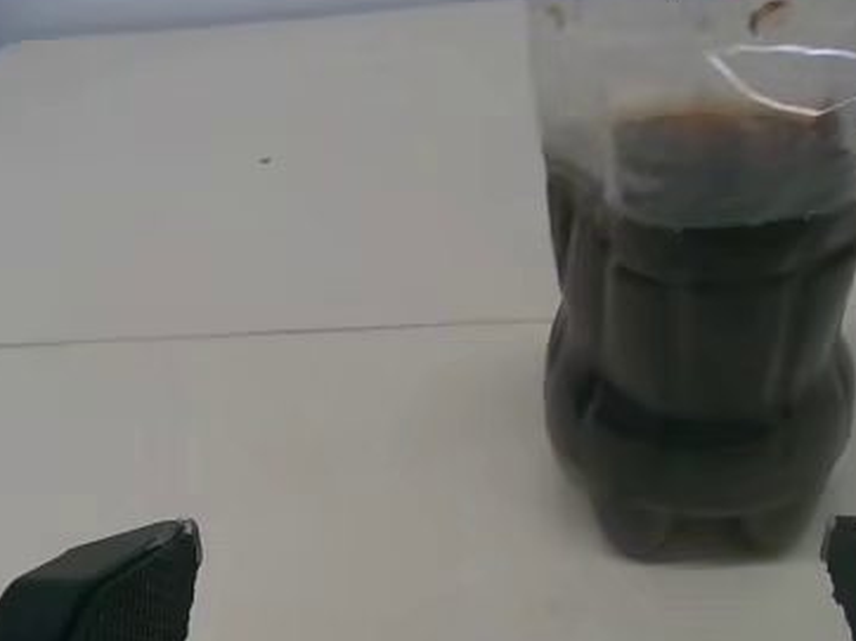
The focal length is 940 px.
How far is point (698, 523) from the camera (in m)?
0.210
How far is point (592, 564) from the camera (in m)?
0.216
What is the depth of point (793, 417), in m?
0.183
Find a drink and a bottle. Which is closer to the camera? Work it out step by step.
Drink: pixel (698, 351), depth ≈ 17.2 cm
Bottle: pixel (729, 31), depth ≈ 14.6 cm
Compare the depths: 14.6 < 17.2
Closer: bottle
